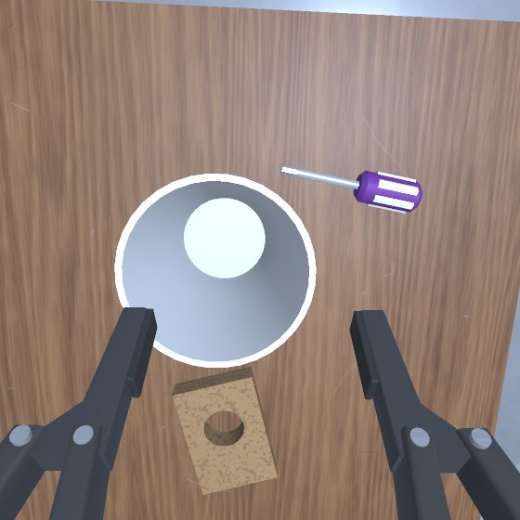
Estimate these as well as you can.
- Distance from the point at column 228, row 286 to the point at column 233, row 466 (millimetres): 139
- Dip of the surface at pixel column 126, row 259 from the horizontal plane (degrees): 81
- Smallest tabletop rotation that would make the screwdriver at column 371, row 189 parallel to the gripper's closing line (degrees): 11
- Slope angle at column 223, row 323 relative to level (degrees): 83
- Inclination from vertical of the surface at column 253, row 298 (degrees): 8
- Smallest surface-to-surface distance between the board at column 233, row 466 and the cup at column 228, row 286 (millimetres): 65
